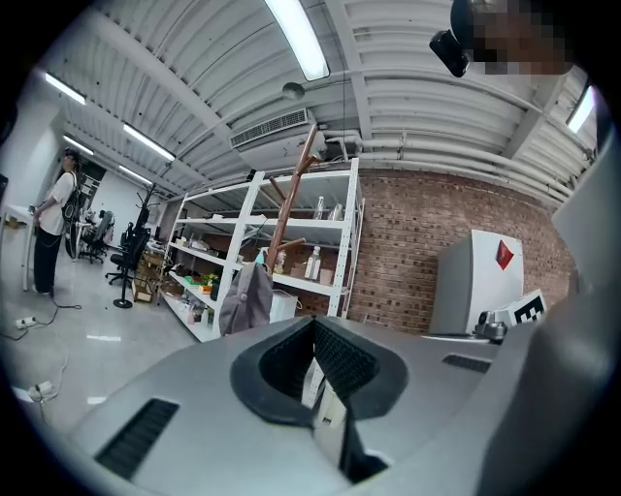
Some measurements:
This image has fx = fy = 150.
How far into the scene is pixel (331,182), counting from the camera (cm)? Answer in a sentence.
It's roughly 113.7 centimeters from the lens.
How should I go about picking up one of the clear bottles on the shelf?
Grip it gently around the middle, keep it upright and lift it clear of the neighbouring items before pulling it out.
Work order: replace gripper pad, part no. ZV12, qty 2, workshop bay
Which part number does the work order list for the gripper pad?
The work order lists part number ZV12.
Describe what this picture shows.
A fisheye view from a gripper in a workshop-like room, with white shelving, a wooden coat stand holding a grey bag, a brick wall, office chairs and a person standing at the left.
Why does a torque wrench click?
It clicks to tell you the set torque has been reached, so you stop before overtightening the fastener.
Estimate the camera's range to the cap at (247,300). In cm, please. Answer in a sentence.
Its depth is about 30.3 centimeters.
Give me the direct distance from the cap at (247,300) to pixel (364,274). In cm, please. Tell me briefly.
Roughly 127.8 centimeters.
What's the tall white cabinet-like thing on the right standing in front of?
It's standing in front of a brick wall.
